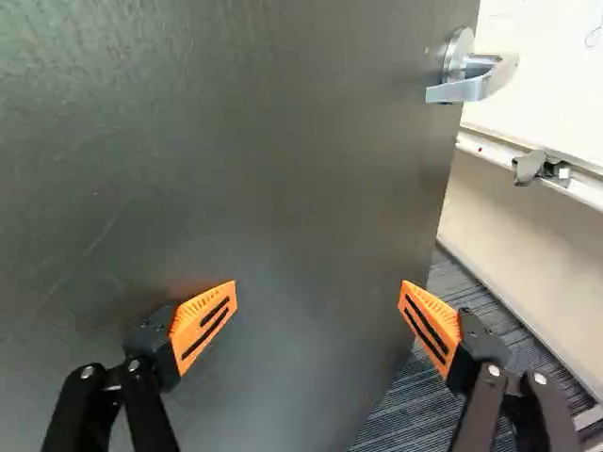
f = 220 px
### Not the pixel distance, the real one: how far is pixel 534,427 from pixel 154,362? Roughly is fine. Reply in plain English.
17 centimetres or so.

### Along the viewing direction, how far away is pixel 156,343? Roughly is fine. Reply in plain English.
It's about 11 centimetres away.

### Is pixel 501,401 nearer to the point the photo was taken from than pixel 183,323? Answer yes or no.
yes

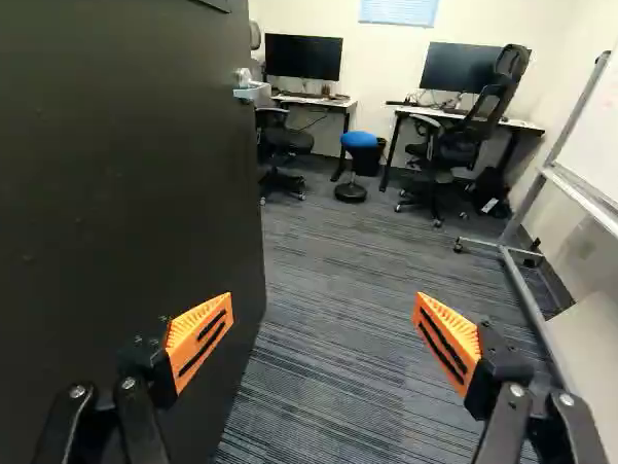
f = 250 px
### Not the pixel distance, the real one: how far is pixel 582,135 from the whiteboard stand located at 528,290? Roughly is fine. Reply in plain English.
84 centimetres or so.

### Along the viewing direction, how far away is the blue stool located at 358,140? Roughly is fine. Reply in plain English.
It's about 206 centimetres away.

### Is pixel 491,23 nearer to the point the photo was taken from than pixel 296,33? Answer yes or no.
yes

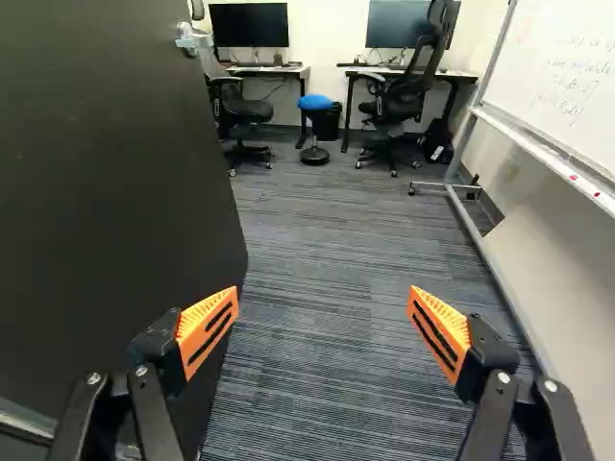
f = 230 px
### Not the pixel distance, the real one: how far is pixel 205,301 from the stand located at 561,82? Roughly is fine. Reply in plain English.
143 centimetres or so.

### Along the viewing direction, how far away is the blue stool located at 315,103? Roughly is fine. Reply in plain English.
It's about 202 centimetres away.

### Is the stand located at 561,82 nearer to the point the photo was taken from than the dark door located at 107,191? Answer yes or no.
no

